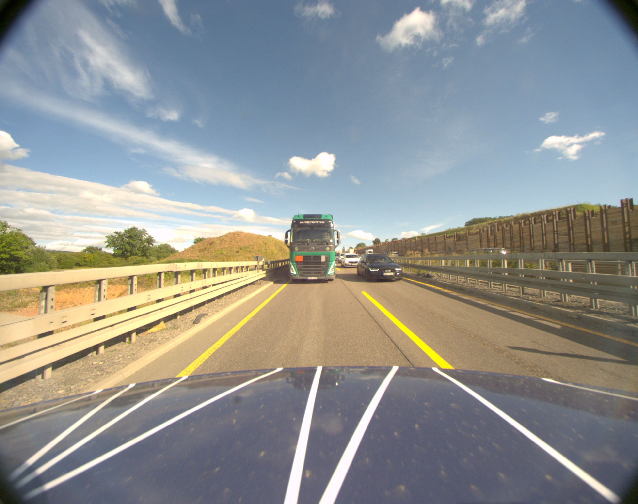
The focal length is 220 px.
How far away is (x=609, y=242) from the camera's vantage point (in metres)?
17.3

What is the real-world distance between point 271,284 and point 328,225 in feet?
14.2

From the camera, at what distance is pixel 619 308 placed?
4447mm

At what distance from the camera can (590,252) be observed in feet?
60.5

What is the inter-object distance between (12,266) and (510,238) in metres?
112

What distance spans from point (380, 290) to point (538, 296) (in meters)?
4.97

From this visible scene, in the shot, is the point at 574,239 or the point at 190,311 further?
the point at 574,239

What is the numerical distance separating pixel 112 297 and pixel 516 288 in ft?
141

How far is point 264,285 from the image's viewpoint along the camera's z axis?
1179 cm

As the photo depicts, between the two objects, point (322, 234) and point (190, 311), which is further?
point (322, 234)

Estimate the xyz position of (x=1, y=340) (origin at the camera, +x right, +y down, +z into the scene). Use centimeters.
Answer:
(-306, 83, 215)

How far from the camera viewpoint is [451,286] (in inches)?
376

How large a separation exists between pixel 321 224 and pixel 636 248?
2277 cm

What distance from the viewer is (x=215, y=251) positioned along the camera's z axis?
2844 inches

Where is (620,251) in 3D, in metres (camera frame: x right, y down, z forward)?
(22.34, -0.26, 16.65)

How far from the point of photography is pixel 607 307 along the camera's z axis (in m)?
4.66

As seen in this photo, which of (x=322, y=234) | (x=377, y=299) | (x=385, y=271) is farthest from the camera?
(x=322, y=234)

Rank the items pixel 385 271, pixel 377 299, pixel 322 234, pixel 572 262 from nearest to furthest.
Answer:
pixel 572 262, pixel 377 299, pixel 385 271, pixel 322 234

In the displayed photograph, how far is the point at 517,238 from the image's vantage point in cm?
2535

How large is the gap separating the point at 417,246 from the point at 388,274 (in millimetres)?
44336

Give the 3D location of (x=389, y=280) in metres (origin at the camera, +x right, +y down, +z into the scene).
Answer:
(4.03, 1.49, 12.97)

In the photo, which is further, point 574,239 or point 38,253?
point 38,253

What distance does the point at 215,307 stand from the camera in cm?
685
